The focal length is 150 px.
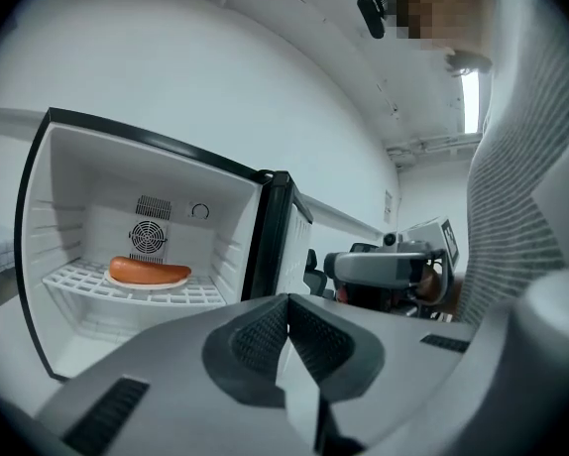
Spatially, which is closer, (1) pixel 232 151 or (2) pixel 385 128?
(1) pixel 232 151

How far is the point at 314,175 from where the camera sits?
92.8 centimetres

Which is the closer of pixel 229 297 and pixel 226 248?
pixel 229 297

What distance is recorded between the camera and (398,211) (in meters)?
2.219

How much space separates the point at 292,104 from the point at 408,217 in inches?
97.50

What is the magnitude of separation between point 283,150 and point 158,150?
721 mm

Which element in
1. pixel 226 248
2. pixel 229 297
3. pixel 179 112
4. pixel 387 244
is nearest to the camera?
pixel 387 244

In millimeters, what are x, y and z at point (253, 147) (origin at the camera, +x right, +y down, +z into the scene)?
(-155, -398, 670)

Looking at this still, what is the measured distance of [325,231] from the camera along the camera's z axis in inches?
43.34

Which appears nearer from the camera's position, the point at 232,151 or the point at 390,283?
the point at 390,283

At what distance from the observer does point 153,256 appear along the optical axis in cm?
30.8

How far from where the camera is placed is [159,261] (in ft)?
1.042

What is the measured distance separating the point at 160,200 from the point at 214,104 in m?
0.558

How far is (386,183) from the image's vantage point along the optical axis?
1.805 m

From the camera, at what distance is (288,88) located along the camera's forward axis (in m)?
0.771

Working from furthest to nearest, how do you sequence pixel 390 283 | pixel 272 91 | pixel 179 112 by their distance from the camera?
pixel 272 91, pixel 179 112, pixel 390 283

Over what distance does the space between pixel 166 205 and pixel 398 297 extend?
0.493 m

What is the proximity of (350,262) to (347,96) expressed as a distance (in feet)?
6.354

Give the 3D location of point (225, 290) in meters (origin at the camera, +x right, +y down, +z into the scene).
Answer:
(-0.119, 0.129, 0.283)

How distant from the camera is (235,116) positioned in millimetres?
601

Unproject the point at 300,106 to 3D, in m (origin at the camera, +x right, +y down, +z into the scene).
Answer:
(0.112, -0.826, 0.834)

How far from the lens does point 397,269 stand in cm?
11.8

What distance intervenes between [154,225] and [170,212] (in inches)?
2.12
